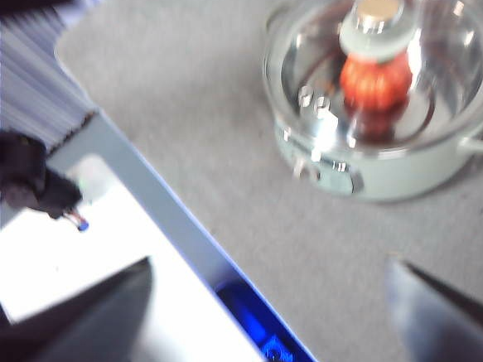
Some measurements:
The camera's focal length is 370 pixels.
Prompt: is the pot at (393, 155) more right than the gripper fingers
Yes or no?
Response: yes

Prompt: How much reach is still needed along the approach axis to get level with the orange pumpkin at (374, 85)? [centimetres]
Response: 31.4 centimetres forward.

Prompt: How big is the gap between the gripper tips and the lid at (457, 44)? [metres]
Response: The lid at (457, 44) is 0.390 metres away.

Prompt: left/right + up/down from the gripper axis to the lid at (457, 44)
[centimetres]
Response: Move 20.4 centimetres right and 7.4 centimetres up.

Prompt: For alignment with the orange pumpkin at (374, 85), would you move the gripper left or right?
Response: I'd say right.

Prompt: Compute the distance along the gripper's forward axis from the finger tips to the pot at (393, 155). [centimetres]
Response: Something like 21.4 centimetres.

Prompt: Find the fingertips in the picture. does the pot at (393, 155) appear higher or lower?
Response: The pot at (393, 155) is higher in the picture.

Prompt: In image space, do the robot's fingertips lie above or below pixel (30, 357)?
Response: The robot's fingertips appear above pixel (30, 357) in the shot.

